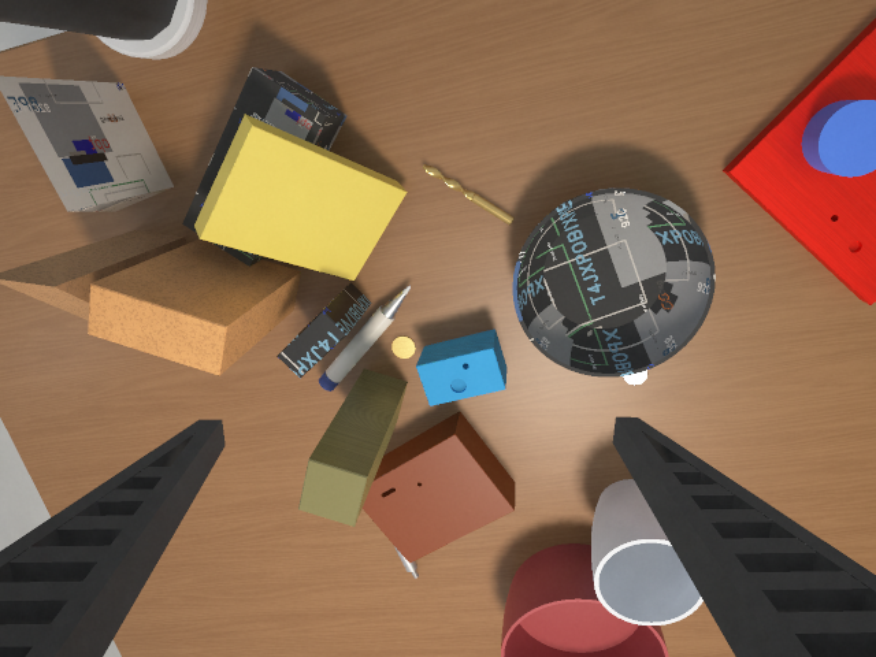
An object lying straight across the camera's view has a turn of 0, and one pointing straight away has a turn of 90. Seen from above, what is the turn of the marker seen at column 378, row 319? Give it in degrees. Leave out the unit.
51
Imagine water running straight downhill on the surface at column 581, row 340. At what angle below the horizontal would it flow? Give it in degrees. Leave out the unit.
54
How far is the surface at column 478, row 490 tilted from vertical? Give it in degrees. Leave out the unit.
90
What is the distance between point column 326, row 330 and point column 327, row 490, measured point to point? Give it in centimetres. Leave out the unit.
11
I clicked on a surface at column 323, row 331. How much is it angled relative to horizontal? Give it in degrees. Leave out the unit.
0
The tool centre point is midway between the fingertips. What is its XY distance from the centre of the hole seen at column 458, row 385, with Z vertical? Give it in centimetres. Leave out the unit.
13
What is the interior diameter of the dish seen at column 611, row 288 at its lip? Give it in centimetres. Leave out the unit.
13
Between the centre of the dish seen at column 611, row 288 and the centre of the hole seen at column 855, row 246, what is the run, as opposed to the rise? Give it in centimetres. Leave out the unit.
16
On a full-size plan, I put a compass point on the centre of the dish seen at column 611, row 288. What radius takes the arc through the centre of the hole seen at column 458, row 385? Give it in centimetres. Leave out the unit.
13
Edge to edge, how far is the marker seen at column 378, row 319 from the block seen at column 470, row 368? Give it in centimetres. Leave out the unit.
3
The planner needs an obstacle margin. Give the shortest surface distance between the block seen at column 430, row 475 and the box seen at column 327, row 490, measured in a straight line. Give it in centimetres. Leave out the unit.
2
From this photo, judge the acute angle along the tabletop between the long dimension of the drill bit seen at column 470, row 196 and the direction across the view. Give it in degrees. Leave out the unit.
31
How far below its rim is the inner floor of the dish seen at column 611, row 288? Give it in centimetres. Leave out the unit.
4
